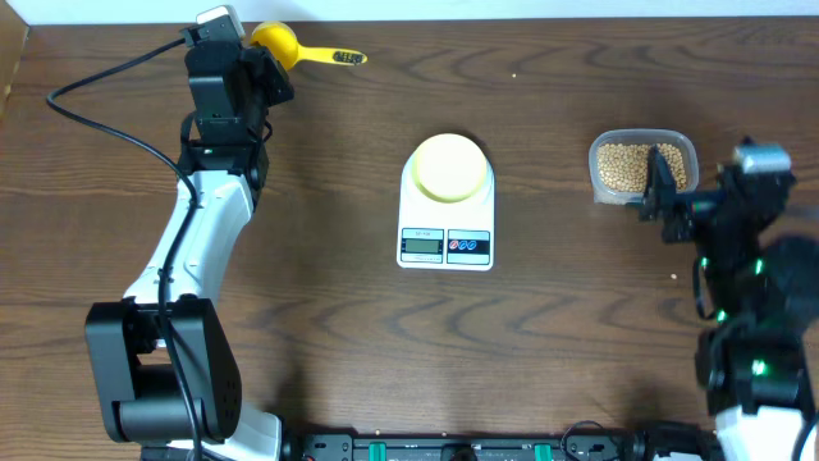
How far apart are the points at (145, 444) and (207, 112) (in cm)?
32.6
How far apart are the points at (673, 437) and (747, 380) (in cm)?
21.4
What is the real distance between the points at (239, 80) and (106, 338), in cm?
30.3
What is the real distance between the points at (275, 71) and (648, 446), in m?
0.636
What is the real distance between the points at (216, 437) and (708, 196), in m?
0.502
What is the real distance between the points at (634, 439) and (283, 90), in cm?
60.9
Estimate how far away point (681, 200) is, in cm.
57.7
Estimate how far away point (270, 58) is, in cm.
70.9
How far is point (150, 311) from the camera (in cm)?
46.0
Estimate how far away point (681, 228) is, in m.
0.597
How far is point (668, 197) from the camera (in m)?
0.579
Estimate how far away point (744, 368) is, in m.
0.508
